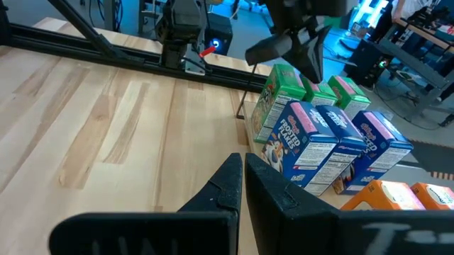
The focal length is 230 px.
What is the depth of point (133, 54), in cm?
58.2
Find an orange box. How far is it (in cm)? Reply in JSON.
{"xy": [385, 195], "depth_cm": 22.0}
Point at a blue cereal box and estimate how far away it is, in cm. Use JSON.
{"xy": [390, 146], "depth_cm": 29.5}
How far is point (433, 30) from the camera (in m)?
2.972
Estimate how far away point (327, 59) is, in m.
3.399
